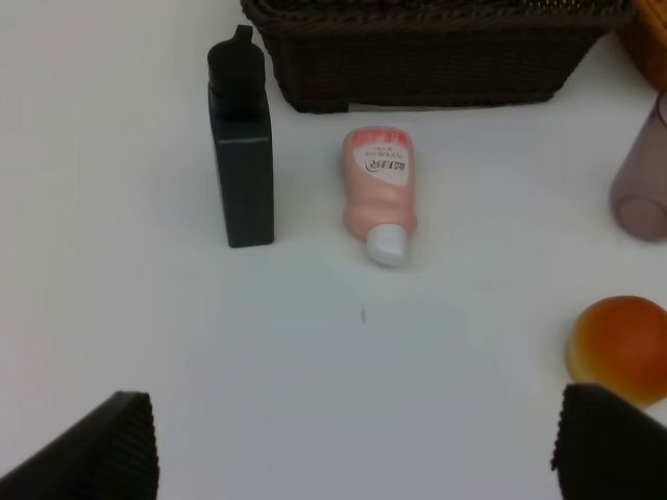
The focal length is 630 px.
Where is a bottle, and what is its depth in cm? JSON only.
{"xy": [237, 94], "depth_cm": 36.0}
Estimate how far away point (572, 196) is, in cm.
49.8
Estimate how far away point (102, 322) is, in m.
0.406
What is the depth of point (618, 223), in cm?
48.4
